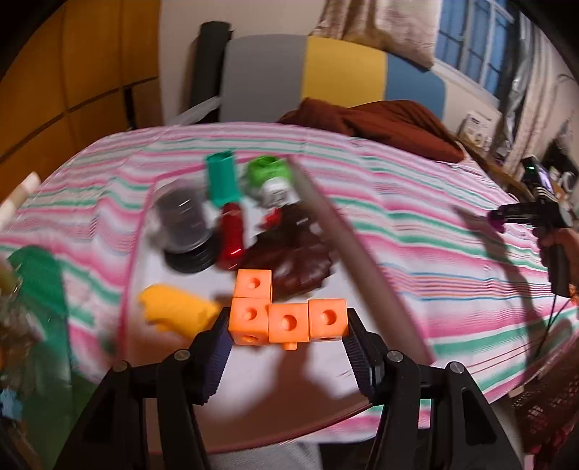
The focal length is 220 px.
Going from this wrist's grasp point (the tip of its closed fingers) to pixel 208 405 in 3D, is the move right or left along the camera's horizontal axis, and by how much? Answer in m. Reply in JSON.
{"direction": "left", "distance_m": 0.050}

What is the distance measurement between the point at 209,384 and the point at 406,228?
270 mm

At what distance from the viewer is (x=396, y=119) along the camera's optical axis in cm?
56.8

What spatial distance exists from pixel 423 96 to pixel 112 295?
1.316 metres

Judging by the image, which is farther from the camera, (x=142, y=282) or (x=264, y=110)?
(x=264, y=110)

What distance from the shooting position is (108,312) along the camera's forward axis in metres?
0.140

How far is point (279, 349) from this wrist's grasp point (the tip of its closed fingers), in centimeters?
3.4

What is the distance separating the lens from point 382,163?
0.381 metres

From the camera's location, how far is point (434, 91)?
719 millimetres

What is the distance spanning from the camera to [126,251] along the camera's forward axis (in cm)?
19.2

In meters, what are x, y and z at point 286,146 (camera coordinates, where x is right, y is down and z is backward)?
(-0.001, -0.194, -0.375)

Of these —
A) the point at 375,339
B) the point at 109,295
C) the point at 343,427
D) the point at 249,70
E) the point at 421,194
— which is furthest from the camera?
the point at 249,70

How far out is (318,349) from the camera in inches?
5.62

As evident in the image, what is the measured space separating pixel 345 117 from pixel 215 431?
2.067ft

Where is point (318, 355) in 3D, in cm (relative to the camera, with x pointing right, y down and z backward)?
(2.2, 7.1, -14.0)

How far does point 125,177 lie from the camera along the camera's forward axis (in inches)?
11.04

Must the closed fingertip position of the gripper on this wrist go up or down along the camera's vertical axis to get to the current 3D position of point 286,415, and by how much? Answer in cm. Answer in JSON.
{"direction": "down", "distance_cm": 6.6}

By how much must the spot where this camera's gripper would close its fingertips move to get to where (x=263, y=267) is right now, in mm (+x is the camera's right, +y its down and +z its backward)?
(-15, -25, -17)

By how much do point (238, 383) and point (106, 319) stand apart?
4.92 inches

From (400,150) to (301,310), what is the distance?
529 mm

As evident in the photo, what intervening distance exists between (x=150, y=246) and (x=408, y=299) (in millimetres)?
255

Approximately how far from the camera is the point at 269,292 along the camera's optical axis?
11.8 centimetres

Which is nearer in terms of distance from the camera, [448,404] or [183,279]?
[448,404]

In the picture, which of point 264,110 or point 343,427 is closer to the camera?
point 343,427

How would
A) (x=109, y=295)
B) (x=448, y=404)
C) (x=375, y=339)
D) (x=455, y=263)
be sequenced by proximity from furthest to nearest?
(x=455, y=263) > (x=109, y=295) > (x=375, y=339) > (x=448, y=404)

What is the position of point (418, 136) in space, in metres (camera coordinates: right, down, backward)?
(0.345, -0.307, -0.451)

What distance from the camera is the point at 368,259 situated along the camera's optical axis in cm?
17.2
